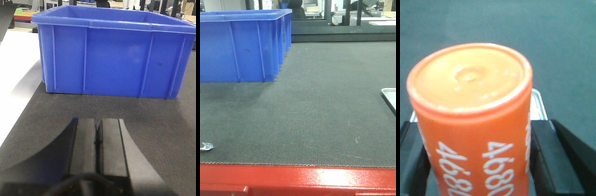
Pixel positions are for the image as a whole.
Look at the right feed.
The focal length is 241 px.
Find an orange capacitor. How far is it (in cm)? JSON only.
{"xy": [472, 123], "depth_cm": 7.0}
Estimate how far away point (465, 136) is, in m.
0.072
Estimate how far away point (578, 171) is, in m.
0.074
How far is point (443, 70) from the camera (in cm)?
8.9
